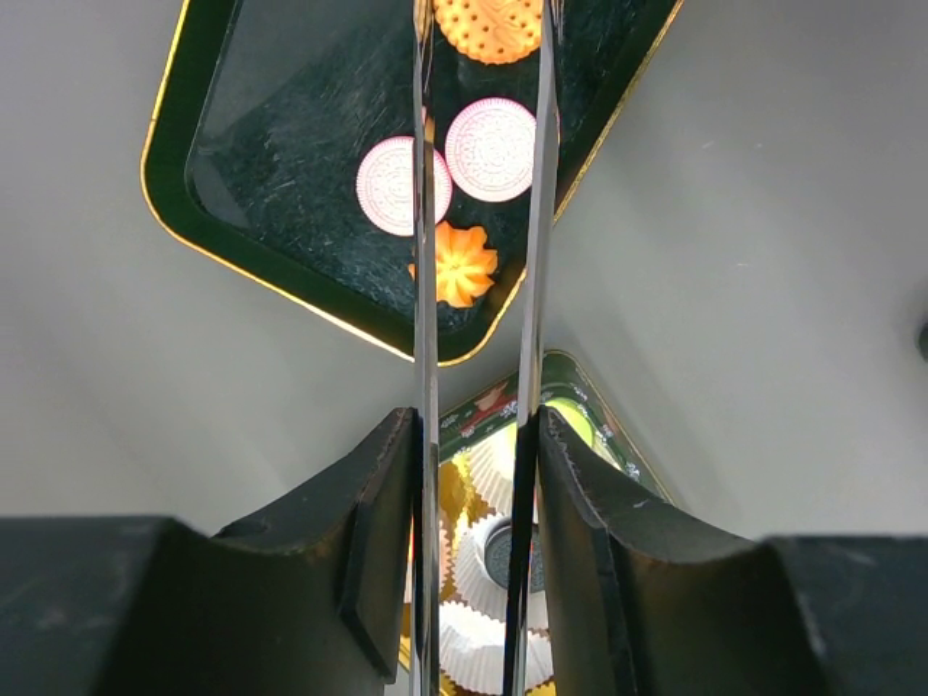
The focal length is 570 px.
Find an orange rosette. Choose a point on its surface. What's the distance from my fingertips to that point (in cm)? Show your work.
Where the fingertips would meet: at (474, 422), depth ≈ 14.9 cm
Orange rosette: at (461, 266), depth ≈ 27.1 cm
Forward = object depth - fingertip depth = 27.1 - 14.9 = 12.2 cm
Right of the fingertips ≈ -0.5 cm
Down from the fingertips ≈ -5.9 cm
Distance = √(forward² + right² + down²) = √(12.2² + (-0.5)² + (-5.9)²) = 13.6 cm
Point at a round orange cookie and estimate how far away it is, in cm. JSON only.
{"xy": [493, 28], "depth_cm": 24.3}
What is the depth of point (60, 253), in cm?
30.7
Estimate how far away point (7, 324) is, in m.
0.326
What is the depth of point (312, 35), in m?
0.254
